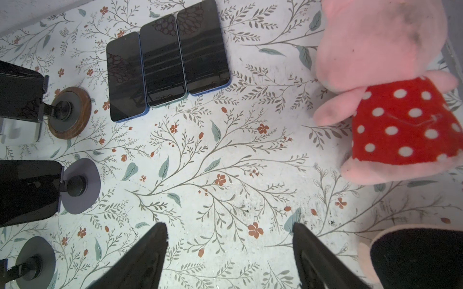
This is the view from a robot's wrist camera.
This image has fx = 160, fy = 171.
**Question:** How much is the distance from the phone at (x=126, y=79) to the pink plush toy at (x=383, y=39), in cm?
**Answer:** 34.2 centimeters

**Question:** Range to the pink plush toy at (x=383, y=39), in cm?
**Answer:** 13.8 centimeters

